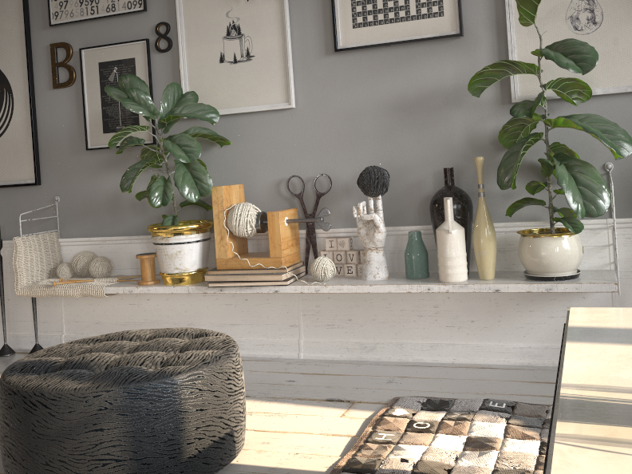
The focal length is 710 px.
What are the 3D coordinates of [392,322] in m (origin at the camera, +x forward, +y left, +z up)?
(3.19, -0.34, -0.38)

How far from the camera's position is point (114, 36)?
355 centimetres

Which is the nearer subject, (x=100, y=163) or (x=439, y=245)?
(x=439, y=245)

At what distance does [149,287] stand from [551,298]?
1.77 metres

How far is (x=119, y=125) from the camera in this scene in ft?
11.7

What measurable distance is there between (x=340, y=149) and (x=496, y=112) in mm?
716

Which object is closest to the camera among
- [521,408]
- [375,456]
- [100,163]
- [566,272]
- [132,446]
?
[132,446]

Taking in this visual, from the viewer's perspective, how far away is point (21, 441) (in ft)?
6.56

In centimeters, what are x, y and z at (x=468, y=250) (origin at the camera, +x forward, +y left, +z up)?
(290, -62, -5)

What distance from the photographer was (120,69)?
139 inches

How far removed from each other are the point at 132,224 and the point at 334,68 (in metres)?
1.33

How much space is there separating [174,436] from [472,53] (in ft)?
6.30

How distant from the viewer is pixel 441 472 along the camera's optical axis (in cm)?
200

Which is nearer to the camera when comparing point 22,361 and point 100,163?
point 22,361

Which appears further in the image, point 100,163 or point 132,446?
point 100,163

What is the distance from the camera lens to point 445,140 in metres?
3.01

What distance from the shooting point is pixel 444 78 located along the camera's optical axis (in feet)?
9.76

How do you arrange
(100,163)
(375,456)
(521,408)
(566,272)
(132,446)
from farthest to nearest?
1. (100,163)
2. (566,272)
3. (521,408)
4. (375,456)
5. (132,446)

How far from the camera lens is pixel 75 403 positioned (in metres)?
1.94

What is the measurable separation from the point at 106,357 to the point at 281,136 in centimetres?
144

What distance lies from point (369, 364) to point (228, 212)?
3.00 ft

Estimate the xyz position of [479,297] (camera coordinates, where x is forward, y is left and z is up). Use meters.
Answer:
(3.04, -0.70, -0.26)

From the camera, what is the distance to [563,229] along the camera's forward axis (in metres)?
2.79
